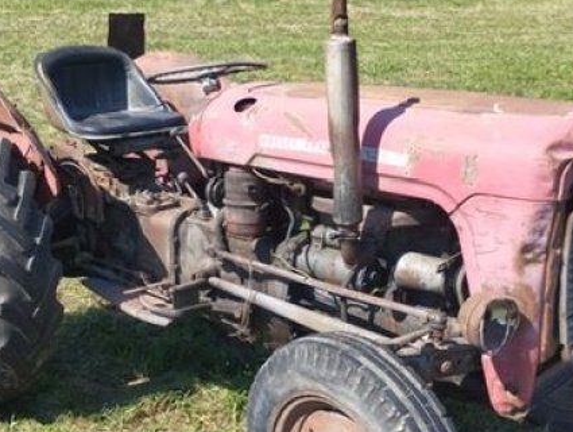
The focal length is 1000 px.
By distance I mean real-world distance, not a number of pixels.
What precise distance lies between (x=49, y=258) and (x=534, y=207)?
1641 mm

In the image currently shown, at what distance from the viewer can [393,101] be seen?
3.25m

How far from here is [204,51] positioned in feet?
38.0

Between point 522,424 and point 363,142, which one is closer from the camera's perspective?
point 363,142

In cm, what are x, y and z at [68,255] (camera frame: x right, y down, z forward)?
(-89, 16, 404)

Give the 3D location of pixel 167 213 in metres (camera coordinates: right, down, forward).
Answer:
(-0.45, -0.01, 3.73)

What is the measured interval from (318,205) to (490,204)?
701mm

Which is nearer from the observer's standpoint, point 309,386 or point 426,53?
point 309,386

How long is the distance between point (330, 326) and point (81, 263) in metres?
1.33

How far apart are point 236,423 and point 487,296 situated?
130cm

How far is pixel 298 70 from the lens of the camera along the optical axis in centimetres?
1086

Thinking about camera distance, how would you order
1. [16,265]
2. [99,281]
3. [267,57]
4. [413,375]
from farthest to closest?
[267,57] → [99,281] → [16,265] → [413,375]

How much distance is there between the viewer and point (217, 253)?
357cm

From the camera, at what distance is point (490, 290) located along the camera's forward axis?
2.90 m

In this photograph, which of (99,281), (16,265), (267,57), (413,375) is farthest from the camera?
(267,57)

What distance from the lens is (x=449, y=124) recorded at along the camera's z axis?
3.00 m

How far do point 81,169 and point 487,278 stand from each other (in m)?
1.81

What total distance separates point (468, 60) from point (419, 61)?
752mm

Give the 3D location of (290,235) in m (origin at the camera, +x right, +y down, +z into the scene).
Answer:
(0.01, 0.07, 3.50)

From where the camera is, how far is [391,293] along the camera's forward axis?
3.26m

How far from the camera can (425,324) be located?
3050 millimetres

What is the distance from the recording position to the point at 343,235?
3094 millimetres

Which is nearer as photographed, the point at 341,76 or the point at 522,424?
the point at 341,76
